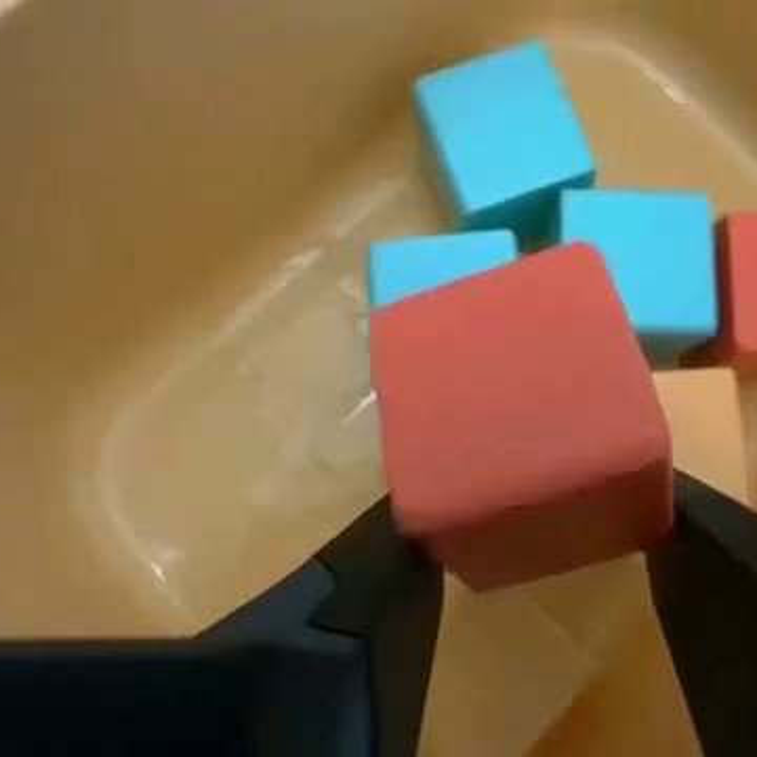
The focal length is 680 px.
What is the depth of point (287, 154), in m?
0.135
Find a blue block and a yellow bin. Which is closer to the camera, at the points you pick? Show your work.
Blue block: pixel (501, 125), depth ~ 13.4 cm
Yellow bin: pixel (104, 186), depth ~ 10.9 cm
Depths: 10.9 < 13.4
Closer: yellow bin
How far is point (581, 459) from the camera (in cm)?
6.8
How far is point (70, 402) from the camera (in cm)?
14.1
